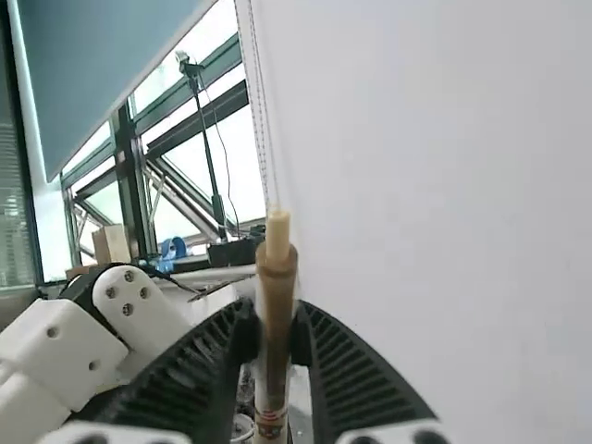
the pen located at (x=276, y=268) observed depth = 11.0 centimeters.
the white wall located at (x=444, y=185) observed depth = 52.6 centimeters.
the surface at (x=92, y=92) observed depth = 128.4 centimeters.
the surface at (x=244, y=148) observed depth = 109.0 centimeters.
